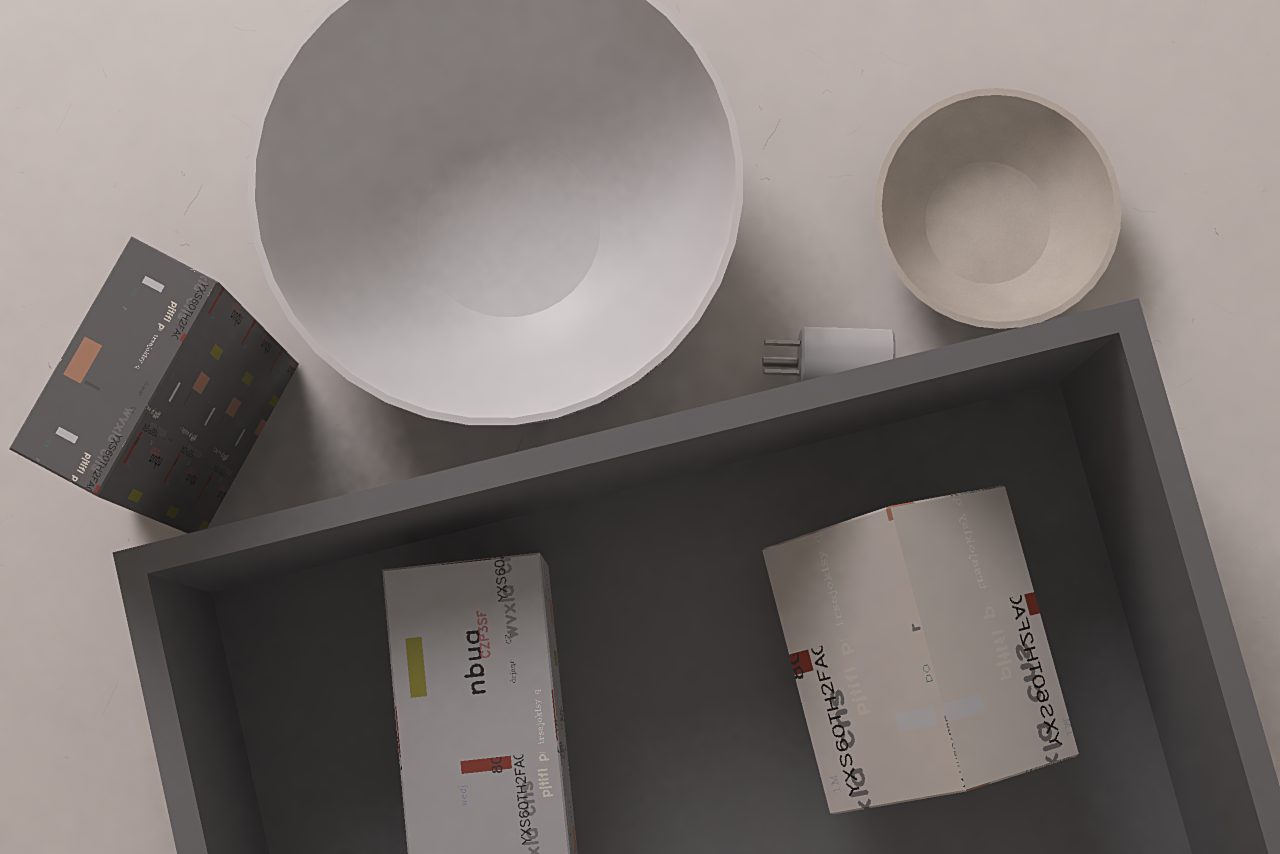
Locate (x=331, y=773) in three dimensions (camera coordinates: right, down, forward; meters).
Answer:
(-0.131, 0.147, 0.887)

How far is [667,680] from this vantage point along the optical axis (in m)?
0.892

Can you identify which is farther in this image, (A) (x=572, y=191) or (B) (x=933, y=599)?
(A) (x=572, y=191)

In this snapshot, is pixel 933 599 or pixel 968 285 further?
pixel 968 285

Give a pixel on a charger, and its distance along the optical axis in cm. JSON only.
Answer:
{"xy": [831, 351], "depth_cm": 88.1}

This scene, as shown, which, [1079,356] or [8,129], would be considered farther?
[8,129]

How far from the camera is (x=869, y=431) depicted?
906 millimetres

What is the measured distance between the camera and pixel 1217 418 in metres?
0.910

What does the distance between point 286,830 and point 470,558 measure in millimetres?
138

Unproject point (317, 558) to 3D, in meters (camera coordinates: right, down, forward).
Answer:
(-0.135, 0.055, 0.871)

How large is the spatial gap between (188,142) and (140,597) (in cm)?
24.2

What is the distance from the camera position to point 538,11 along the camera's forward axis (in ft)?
2.923

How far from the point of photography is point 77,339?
741 mm

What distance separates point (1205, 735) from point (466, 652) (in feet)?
0.952

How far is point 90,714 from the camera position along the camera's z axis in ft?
2.932

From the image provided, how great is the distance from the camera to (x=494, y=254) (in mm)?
917

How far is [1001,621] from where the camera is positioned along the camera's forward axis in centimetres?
81.9

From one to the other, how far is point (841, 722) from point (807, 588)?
5.5cm
